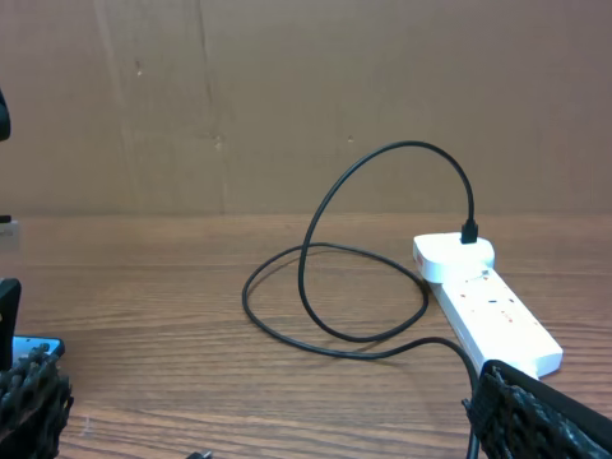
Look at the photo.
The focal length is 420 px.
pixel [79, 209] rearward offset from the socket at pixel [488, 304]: 0.290 m.
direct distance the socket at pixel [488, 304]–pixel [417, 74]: 0.312 m.
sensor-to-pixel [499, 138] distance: 0.568 m.
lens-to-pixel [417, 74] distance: 0.540 m.
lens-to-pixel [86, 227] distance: 0.620 m.
